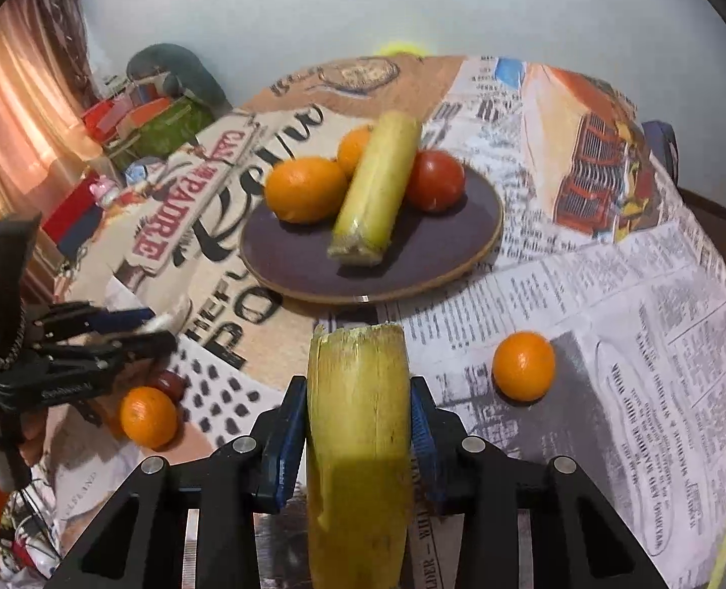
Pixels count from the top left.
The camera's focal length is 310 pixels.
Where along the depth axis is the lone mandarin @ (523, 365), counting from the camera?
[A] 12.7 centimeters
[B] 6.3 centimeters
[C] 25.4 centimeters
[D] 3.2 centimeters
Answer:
[A] 12.7 centimeters
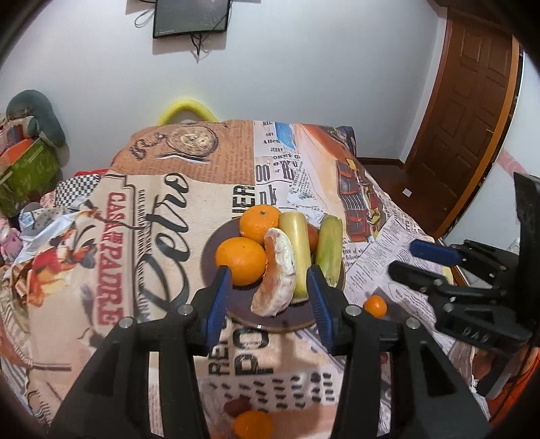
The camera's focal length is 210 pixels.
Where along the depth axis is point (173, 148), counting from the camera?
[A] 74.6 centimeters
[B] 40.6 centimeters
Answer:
[B] 40.6 centimeters
